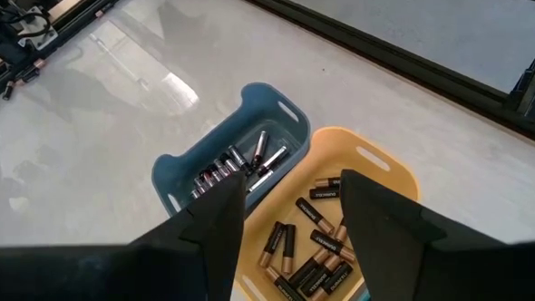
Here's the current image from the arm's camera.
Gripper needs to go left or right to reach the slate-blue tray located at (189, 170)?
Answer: Left.
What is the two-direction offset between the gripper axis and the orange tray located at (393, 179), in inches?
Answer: Right: 3.9 in, then down: 2.5 in.
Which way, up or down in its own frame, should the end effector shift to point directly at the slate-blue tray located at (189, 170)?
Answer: Down.
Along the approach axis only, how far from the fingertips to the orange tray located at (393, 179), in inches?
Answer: 4.9 in.
